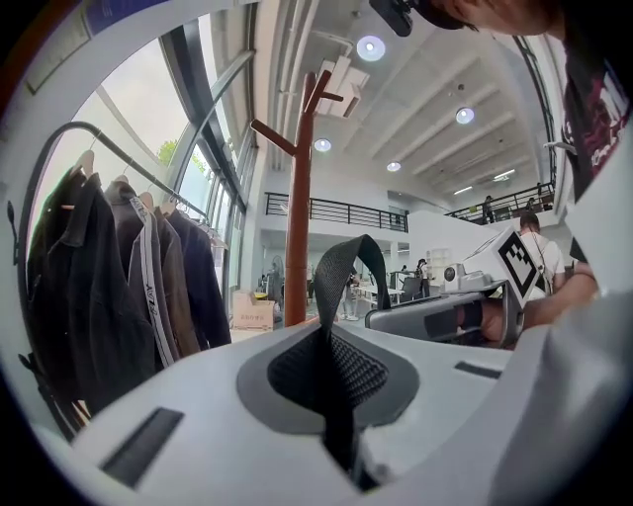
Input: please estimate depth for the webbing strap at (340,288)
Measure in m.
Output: 0.10 m
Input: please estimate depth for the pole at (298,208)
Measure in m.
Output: 0.21 m
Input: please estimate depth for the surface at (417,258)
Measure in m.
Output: 5.15 m
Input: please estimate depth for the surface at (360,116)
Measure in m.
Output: 3.42 m
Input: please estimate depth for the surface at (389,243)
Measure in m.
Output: 5.83 m
